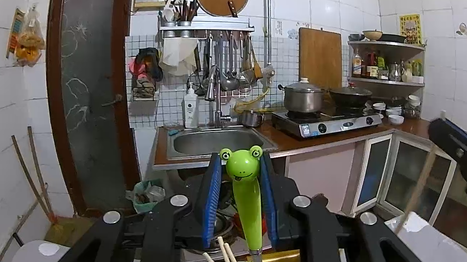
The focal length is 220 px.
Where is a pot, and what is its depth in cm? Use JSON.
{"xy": [304, 98], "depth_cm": 121.2}
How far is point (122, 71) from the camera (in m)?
1.247
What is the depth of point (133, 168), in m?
1.357
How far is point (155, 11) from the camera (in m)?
1.230
